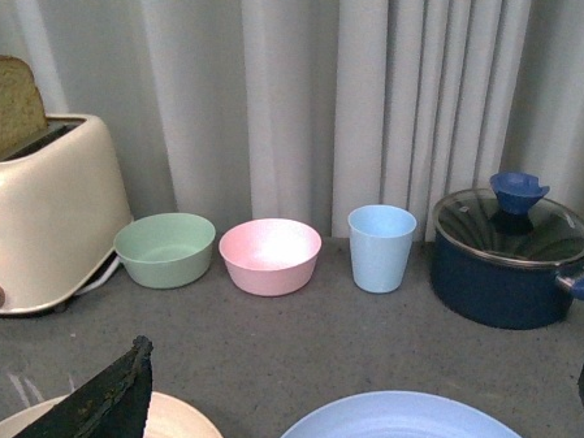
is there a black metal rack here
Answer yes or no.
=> No
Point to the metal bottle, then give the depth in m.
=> I can't find the metal bottle in this picture.
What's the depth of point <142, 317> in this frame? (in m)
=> Roughly 0.550 m.
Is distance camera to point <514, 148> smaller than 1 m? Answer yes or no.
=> Yes
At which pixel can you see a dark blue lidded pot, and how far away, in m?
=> <514, 255>, 0.487 m
